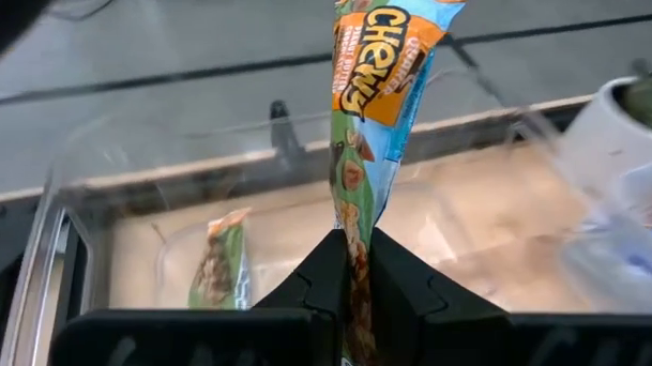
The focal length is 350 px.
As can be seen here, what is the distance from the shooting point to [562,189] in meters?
0.311

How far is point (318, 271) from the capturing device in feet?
0.246

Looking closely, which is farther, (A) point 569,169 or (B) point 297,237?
(A) point 569,169

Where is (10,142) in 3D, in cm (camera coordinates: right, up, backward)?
(-117.5, 15.0, -127.8)

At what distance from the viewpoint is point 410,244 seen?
269 mm

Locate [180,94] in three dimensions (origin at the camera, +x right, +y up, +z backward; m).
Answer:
(-0.637, 0.386, -1.512)

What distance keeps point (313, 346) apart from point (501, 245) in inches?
10.91

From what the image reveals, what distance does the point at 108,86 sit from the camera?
1.529m

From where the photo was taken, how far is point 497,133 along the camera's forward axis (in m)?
0.343

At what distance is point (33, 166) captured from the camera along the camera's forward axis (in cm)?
122.2

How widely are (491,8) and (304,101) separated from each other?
62.17 inches

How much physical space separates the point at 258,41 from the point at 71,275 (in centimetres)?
181.0

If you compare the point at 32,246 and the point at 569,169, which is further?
the point at 569,169

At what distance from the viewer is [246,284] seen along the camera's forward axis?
240mm

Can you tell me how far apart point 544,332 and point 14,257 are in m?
0.291

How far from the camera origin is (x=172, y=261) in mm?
249

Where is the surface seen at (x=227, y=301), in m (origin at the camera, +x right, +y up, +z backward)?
(-0.065, -0.078, -0.228)

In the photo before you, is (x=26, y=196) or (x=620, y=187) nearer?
(x=26, y=196)

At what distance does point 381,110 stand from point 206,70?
1734 mm

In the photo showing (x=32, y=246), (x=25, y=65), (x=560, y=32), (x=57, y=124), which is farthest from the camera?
(x=560, y=32)

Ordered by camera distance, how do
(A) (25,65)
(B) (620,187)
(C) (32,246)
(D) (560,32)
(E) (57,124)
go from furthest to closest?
(D) (560,32)
(A) (25,65)
(E) (57,124)
(B) (620,187)
(C) (32,246)

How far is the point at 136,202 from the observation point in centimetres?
26.8

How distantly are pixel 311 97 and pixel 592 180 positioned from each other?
1.362 metres
